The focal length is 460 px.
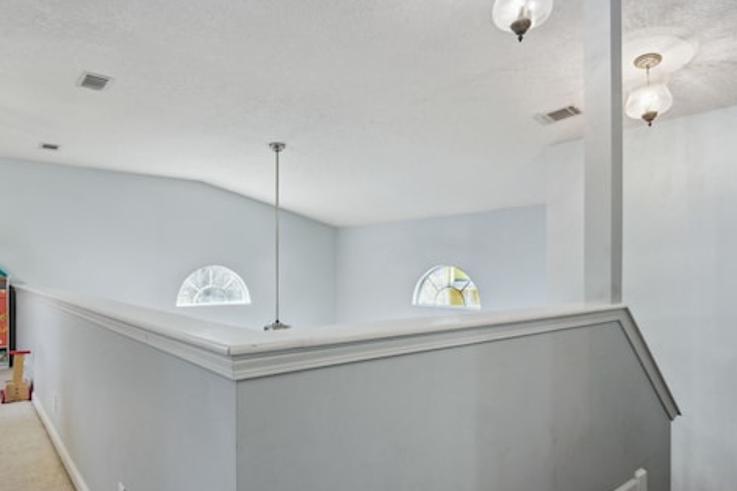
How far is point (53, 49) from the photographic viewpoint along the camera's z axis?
292cm

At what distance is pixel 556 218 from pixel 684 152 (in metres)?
1.07

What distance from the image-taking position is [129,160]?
5.61 m

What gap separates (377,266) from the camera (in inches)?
313

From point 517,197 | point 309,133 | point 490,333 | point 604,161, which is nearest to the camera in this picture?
point 490,333

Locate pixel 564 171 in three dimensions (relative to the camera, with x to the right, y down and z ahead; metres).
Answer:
(1.78, -0.67, 4.44)

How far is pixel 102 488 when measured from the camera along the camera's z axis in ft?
6.14

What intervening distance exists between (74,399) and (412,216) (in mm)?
5501

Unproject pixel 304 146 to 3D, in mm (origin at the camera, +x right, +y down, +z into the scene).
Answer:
(-694, -1038, 4905)

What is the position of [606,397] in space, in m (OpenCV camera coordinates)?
(1.07, 0.69, 2.11)

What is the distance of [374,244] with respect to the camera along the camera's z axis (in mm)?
8008

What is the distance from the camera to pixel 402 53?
3.04 meters

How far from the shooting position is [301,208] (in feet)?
25.4

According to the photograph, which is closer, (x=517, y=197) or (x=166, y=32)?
(x=166, y=32)

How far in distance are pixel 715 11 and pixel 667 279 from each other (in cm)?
199

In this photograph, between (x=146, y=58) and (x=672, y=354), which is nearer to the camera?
(x=146, y=58)

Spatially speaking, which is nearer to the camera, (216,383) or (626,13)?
(216,383)

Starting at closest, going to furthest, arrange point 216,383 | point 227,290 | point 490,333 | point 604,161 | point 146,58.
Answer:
point 216,383 < point 490,333 < point 604,161 < point 146,58 < point 227,290

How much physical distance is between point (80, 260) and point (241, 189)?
7.97ft

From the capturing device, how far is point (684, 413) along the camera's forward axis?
3.63 m

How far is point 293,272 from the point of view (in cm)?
808

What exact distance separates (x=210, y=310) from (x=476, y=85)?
525 centimetres

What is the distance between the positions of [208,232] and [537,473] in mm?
6192
